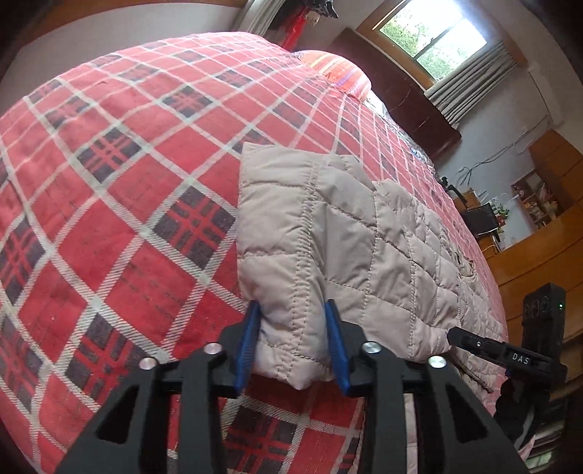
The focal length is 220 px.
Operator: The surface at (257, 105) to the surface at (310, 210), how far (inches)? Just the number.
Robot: 7.2
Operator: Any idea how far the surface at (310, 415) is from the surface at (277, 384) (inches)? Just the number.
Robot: 1.3
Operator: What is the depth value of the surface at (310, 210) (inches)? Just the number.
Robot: 4.8
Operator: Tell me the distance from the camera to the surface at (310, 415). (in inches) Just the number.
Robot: 4.5
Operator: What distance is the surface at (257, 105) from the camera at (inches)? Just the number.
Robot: 8.7
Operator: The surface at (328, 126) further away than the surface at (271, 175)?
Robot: Yes.
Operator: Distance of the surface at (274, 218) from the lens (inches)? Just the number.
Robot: 4.6
